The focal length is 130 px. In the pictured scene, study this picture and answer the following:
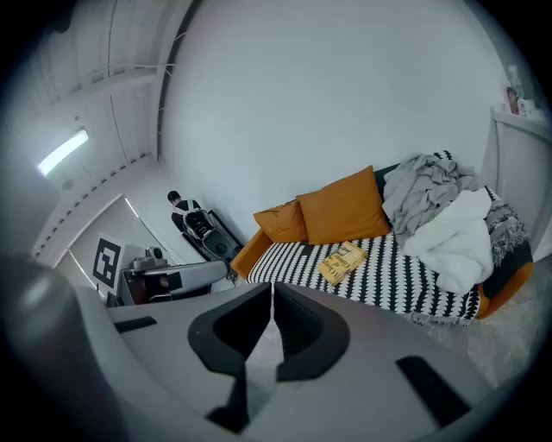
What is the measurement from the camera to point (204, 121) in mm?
1065

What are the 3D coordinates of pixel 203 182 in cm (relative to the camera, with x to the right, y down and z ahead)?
(-113.2, -58.8, 185.0)

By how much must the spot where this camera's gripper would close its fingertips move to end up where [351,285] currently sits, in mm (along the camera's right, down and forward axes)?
(361, 251, 418)

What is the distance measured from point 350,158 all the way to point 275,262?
0.913 meters

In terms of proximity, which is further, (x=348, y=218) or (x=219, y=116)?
(x=219, y=116)

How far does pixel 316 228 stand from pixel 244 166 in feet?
2.902

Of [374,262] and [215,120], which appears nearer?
[374,262]

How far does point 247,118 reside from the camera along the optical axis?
2.801 feet

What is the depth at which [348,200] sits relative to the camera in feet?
2.231

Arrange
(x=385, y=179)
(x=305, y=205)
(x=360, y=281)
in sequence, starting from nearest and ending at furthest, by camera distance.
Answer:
(x=360, y=281)
(x=385, y=179)
(x=305, y=205)

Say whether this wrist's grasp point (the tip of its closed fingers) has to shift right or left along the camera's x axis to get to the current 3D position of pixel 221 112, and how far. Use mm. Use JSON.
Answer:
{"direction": "left", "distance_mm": 475}

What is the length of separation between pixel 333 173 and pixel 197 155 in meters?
1.686

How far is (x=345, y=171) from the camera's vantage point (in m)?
0.746

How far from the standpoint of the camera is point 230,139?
1.065 metres

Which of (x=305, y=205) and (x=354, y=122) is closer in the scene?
(x=354, y=122)

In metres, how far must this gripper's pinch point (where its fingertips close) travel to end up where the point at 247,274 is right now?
1.173

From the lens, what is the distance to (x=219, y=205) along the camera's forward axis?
6.549 feet

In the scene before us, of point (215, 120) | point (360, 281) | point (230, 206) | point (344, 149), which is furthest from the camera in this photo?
point (230, 206)

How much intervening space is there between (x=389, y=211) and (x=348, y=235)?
0.878 ft

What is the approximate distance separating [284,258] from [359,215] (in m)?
0.622

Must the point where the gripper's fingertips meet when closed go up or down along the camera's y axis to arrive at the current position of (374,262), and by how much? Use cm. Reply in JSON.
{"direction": "down", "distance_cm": 15.1}

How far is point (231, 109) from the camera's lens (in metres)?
0.851

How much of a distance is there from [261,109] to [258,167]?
0.472 meters

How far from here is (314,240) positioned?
2.948ft

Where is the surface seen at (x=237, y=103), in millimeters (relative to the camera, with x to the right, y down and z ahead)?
(-295, -910, 794)

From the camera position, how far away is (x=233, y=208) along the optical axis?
5.923ft

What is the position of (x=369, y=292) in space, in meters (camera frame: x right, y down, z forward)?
(0.399, 0.306, 0.443)
